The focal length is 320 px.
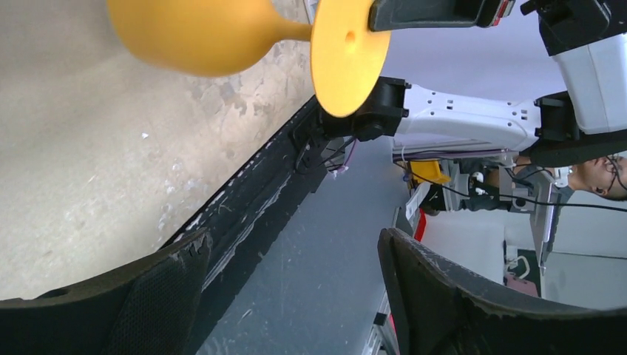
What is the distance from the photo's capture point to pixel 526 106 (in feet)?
1.493

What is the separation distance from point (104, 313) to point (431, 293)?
0.286ft

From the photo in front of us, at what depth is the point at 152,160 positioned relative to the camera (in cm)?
31.0

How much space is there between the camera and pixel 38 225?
234 millimetres

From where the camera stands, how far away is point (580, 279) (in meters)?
2.764

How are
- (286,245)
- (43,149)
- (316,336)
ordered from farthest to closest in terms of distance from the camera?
(316,336) → (286,245) → (43,149)

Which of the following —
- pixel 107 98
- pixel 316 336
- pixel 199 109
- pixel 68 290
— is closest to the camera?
pixel 68 290

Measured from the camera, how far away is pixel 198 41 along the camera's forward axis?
18.2 centimetres

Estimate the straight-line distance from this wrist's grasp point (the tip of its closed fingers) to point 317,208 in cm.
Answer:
39.7

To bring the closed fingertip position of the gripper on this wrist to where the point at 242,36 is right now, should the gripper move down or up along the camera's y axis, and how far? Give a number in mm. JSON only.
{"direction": "up", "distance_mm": 107}

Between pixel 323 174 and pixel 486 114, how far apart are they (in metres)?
0.270

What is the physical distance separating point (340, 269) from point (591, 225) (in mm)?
3192

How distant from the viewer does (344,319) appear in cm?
61.5

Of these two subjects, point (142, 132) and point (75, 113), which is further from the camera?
point (142, 132)

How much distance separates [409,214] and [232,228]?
0.659m

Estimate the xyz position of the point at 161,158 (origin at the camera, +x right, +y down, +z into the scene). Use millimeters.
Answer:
(-157, -22, 318)

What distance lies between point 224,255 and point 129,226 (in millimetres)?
116

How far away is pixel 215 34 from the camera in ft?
0.585

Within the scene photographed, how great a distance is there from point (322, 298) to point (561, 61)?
46.4cm

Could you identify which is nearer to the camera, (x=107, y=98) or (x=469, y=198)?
(x=107, y=98)

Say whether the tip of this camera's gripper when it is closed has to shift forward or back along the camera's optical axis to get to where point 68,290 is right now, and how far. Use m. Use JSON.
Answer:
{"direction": "back", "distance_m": 0.071}

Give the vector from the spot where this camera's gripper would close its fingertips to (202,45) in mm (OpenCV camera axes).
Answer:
(-59, -103, 35)

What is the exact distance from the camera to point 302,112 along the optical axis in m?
0.523

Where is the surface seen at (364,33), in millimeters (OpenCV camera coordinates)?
(24, -75, 163)

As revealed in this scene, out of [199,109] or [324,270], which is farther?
[324,270]

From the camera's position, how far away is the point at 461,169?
139.4 cm

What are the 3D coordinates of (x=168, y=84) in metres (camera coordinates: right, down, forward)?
(-0.155, -0.099, 0.325)
